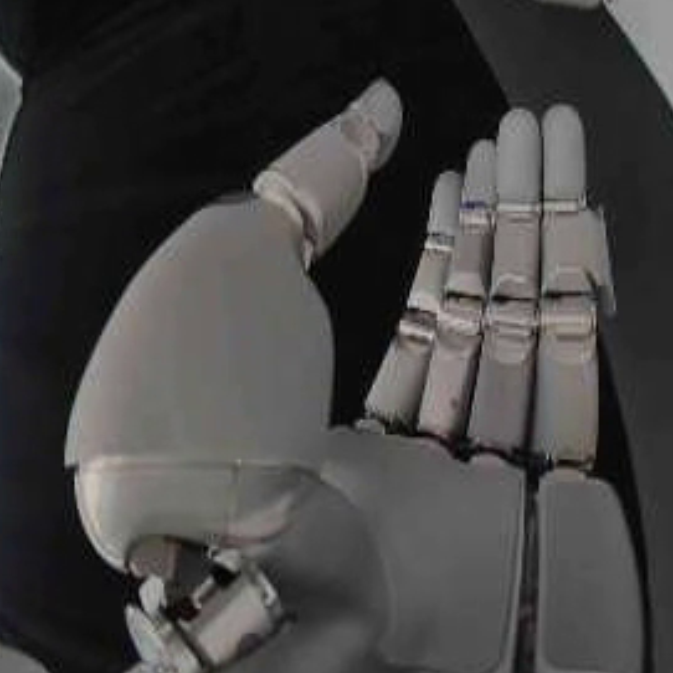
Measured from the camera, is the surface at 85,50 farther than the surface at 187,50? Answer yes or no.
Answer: Yes
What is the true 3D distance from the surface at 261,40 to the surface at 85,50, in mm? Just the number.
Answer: 1027
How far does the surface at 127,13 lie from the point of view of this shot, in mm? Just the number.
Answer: 1049
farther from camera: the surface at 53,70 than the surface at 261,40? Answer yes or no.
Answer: Yes
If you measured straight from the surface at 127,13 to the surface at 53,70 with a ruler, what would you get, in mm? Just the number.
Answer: 512
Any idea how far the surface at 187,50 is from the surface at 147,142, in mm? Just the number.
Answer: 306
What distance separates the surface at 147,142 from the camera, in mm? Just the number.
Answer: 878
